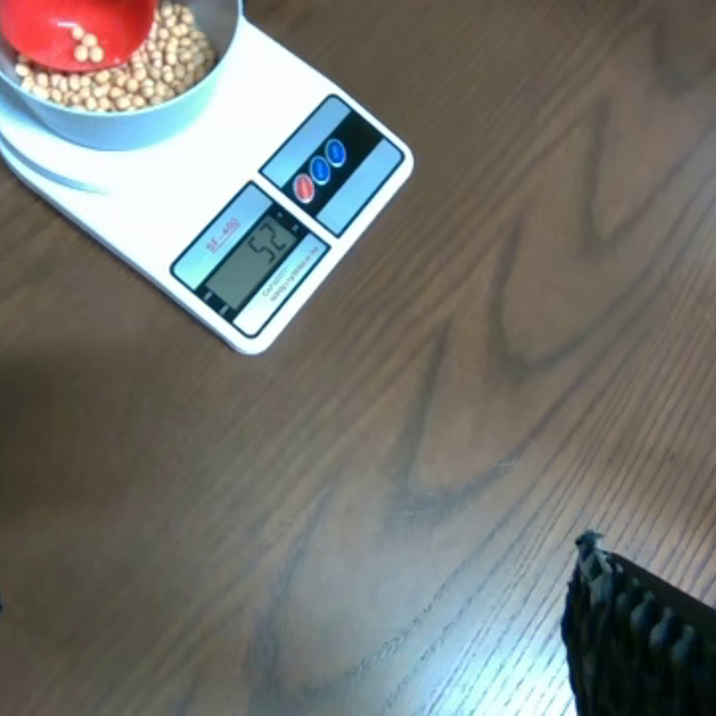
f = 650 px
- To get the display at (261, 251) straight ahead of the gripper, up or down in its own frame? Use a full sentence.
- To aim directly at the display at (261, 251), the end effector must shift, in its own frame, down.
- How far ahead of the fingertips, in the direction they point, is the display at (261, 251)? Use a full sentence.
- Measured along the approach axis, the fingertips are short of the display at (261, 251) by 10.0 inches.
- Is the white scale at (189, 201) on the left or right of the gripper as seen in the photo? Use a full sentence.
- Aligning the TCP with the white scale at (189, 201) requires a shift to the left.
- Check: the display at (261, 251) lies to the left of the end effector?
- Yes
